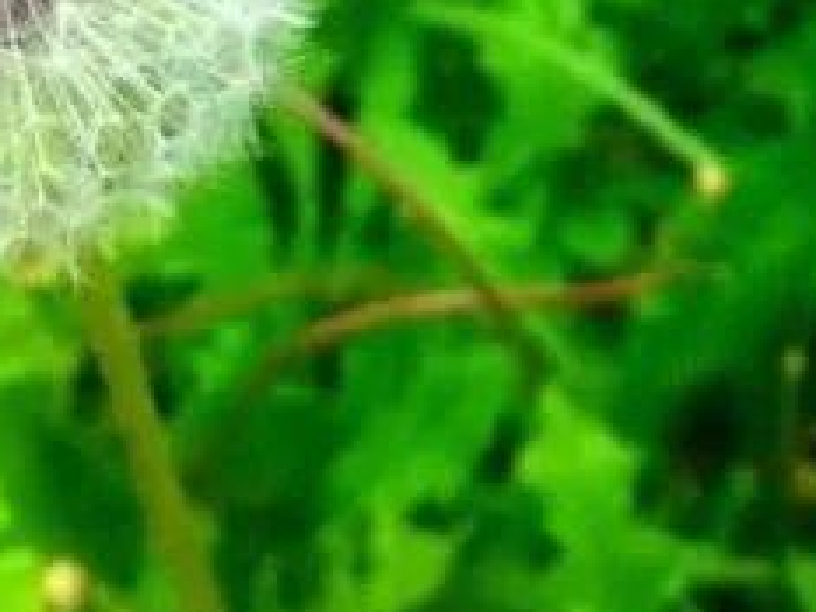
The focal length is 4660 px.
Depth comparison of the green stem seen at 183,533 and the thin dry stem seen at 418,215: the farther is the thin dry stem.
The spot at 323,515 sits 47.0cm from the camera.
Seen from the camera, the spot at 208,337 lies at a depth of 48.2cm.
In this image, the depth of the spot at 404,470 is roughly 46.0cm.
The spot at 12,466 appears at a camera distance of 45.6cm.
